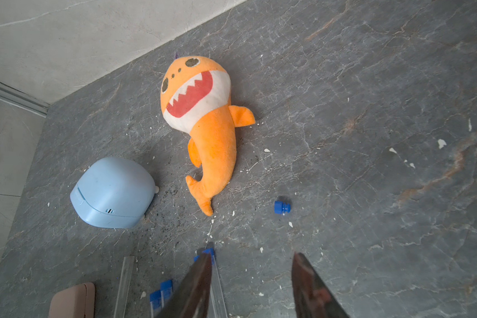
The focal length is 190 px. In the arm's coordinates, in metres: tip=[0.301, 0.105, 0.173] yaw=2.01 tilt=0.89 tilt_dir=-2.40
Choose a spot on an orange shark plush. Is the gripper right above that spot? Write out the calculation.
Orange shark plush: pixel (204, 125)
Spot straight below the gripper: (299, 244)
Offset right in the picture ≈ -0.107 m
Offset up in the picture ≈ 0.141 m
Picture right, in the arm's axes = (cos(yaw), sin(yaw)) = (cos(2.01), sin(2.01)) = (-0.425, 0.905)
Picture up, in the arm's axes = (-sin(yaw), cos(yaw)) = (-0.905, -0.425)
Move = offset right × picture right + offset up × picture up = -0.107 × (-0.425, 0.905) + 0.141 × (-0.905, -0.425) = (-0.082, -0.157) m
New position = tip + move = (0.301, 0.105) + (-0.082, -0.157) = (0.219, -0.052) m
Length of the move = √((-0.082)² + (-0.157)²) = 0.177 m
Lined up (within 0.02 m)? 0.177 ≥ 0.02, so no
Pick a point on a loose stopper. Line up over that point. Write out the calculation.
Loose stopper: pixel (281, 207)
Spot straight below the gripper: (299, 244)
Offset right in the picture ≈ -0.017 m
Offset up in the picture ≈ 0.041 m
Picture right, in the arm's axes = (cos(yaw), sin(yaw)) = (cos(2.01), sin(2.01)) = (-0.425, 0.905)
Picture up, in the arm's axes = (-sin(yaw), cos(yaw)) = (-0.905, -0.425)
Move = offset right × picture right + offset up × picture up = -0.017 × (-0.425, 0.905) + 0.041 × (-0.905, -0.425) = (-0.030, -0.033) m
New position = tip + move = (0.301, 0.105) + (-0.030, -0.033) = (0.271, 0.072) m
Length of the move = √((-0.030)² + (-0.033)²) = 0.045 m
Lined up to begin with (within 0.02 m)? 0.045 ≥ 0.02, so no
